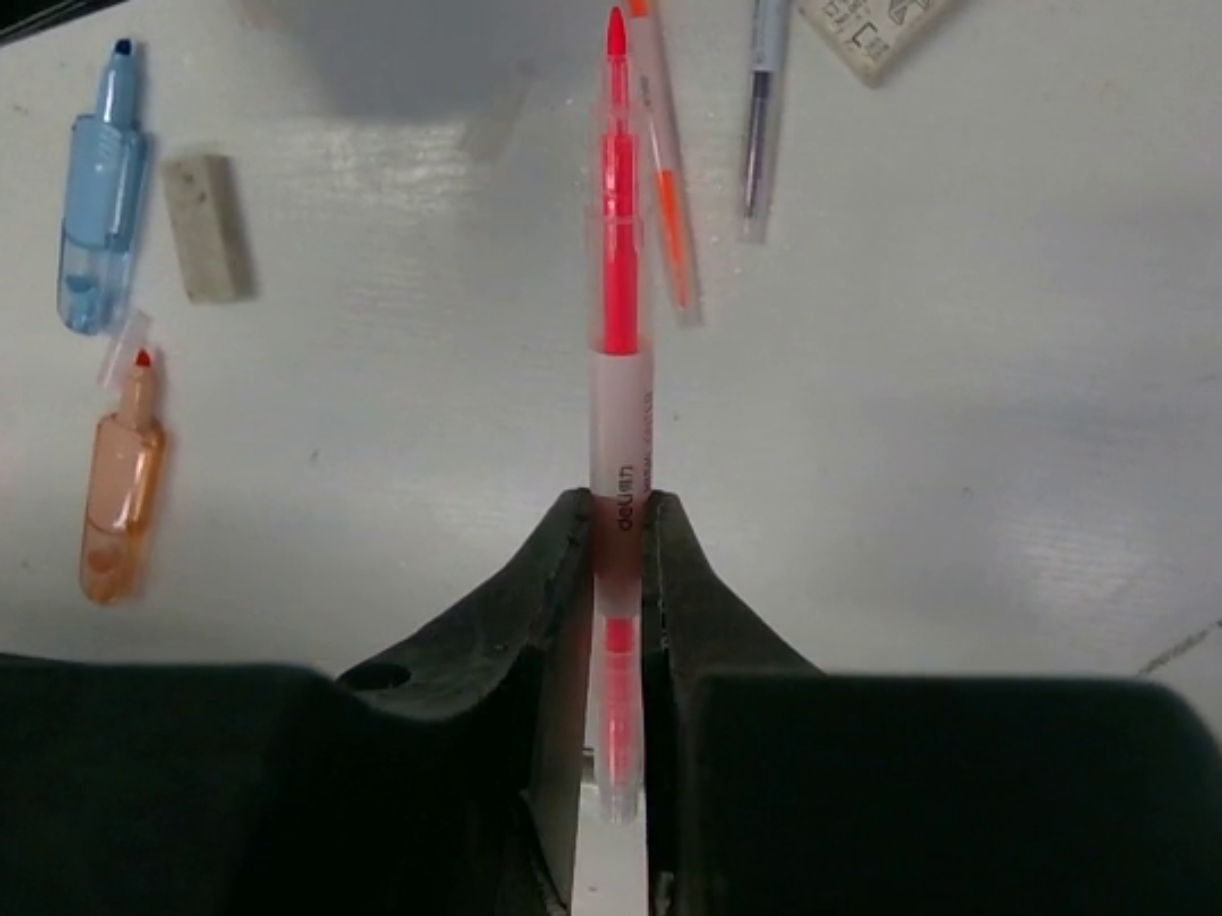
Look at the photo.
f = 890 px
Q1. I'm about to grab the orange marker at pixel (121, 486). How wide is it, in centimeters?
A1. Approximately 2.9 centimeters.

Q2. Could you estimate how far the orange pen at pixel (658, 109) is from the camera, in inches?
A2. That's 11.5 inches.

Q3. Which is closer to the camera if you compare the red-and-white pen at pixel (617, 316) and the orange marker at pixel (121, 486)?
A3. the red-and-white pen

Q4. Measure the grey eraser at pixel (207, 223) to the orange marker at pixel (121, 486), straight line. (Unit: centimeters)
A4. About 11.7 centimeters.

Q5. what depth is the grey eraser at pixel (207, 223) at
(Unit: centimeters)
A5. The grey eraser at pixel (207, 223) sits about 32.6 centimeters away.

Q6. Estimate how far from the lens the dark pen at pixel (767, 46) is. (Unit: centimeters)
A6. About 27.7 centimeters from the camera.

